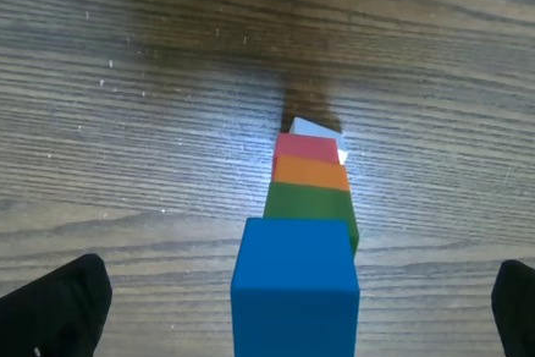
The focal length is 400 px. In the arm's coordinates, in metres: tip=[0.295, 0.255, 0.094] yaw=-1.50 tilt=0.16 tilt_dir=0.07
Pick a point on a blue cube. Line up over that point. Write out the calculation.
Blue cube: at (294, 259)
Going straight down, the gripper lands at: (299, 279)
Gap right in the image ≈ -0.001 m
Gap up in the image ≈ 0.009 m
Image right, in the arm's axes = (cos(yaw), sin(yaw)) = (cos(-1.50), sin(-1.50)) = (0.071, -0.997)
Image up, in the arm's axes = (-sin(yaw), cos(yaw)) = (0.997, 0.071)
Move = gap right × image right + gap up × image up = -0.001 × (0.071, -0.997) + 0.009 × (0.997, 0.071) = (0.009, 0.002) m
Goal = tip + move = (0.295, 0.255) + (0.009, 0.002) = (0.304, 0.257) m
Distance to move = √(0.009² + 0.002²) = 0.009 m
Lined up to begin with (within 0.02 m)? 0.009 < 0.02, so yes
